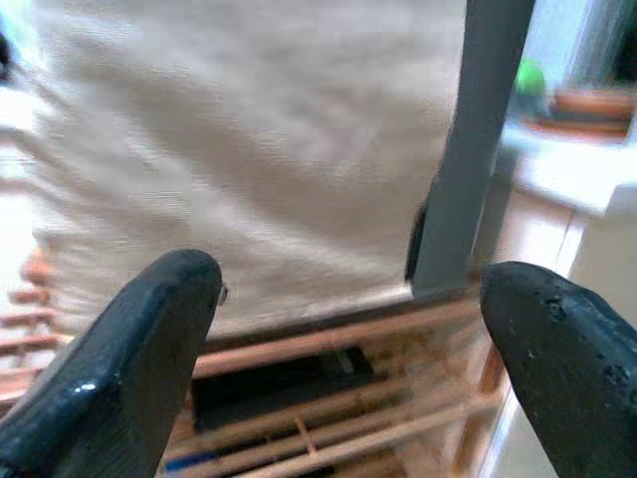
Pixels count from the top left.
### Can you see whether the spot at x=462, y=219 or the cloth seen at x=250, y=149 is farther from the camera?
The more distant is the spot at x=462, y=219.

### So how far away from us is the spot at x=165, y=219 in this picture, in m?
I'd say 0.306 m.

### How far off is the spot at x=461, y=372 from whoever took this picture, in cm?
About 63.4 cm.

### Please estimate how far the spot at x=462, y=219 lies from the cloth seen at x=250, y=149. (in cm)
roughly 25.3 cm

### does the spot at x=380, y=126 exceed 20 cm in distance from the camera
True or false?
True.

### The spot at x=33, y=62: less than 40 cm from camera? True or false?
True.

